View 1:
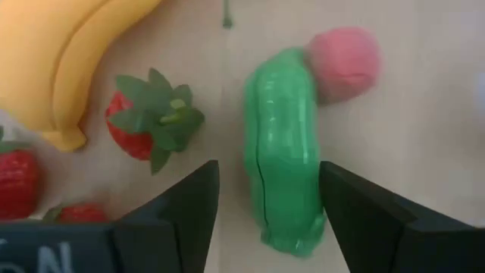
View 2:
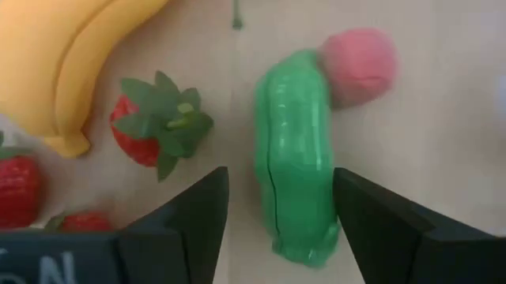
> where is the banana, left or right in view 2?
Left
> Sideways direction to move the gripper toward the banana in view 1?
Left
